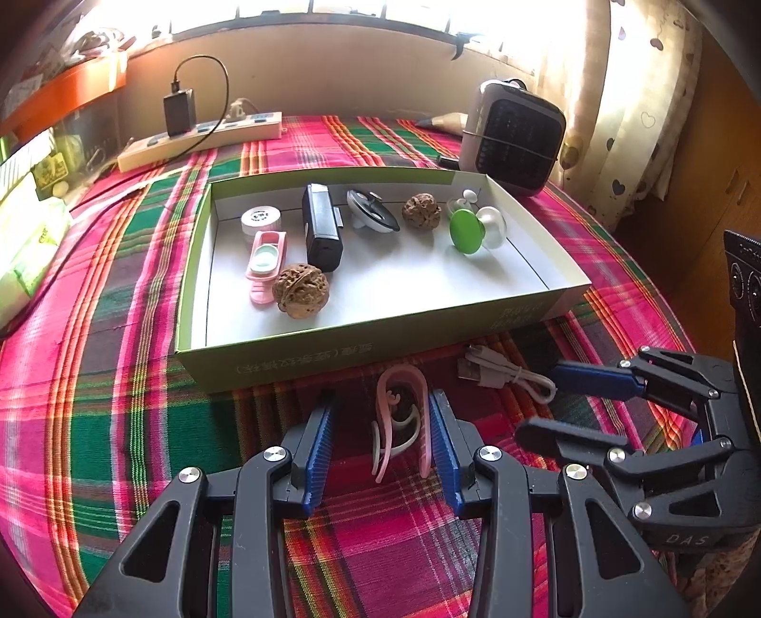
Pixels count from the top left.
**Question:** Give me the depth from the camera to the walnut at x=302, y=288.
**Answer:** 13.4 centimetres

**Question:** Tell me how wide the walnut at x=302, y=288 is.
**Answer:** 2.7 centimetres

